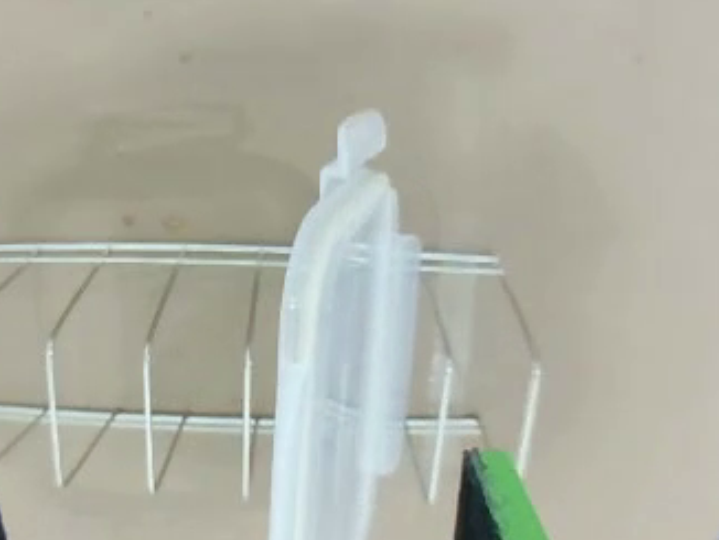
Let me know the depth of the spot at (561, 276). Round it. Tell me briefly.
Along the camera's viewing axis, the spot at (561, 276) is 15 in out.

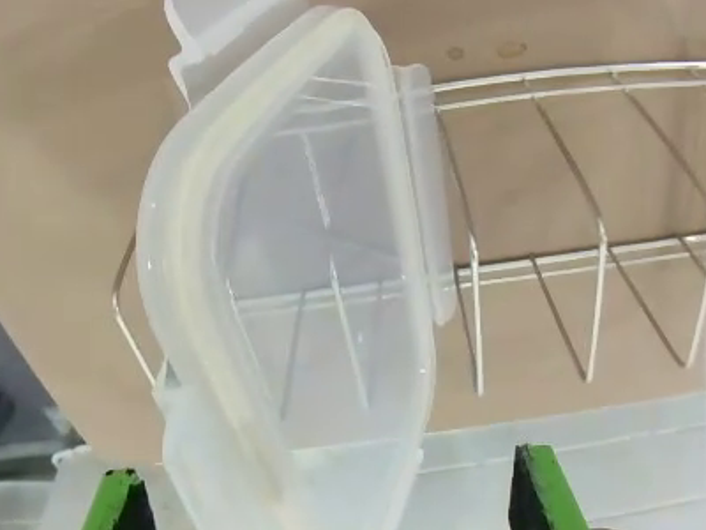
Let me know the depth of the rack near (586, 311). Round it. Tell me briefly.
Along the camera's viewing axis, the rack near (586, 311) is 12 in out.

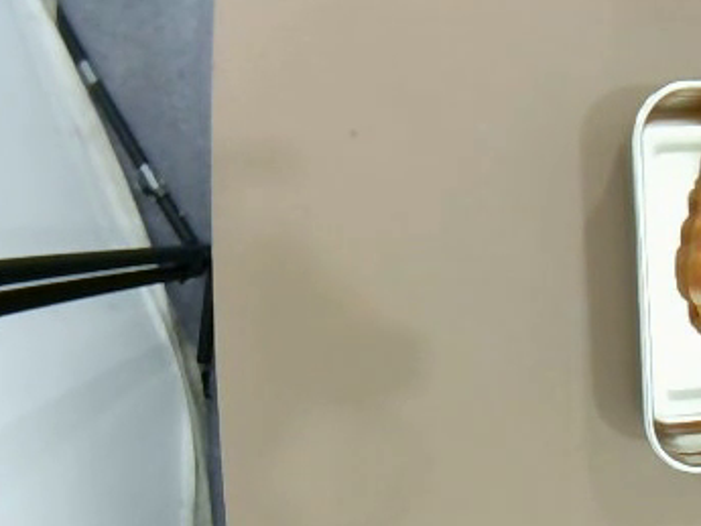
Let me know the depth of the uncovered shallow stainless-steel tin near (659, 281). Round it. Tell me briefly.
Along the camera's viewing axis, the uncovered shallow stainless-steel tin near (659, 281) is 14 in out.

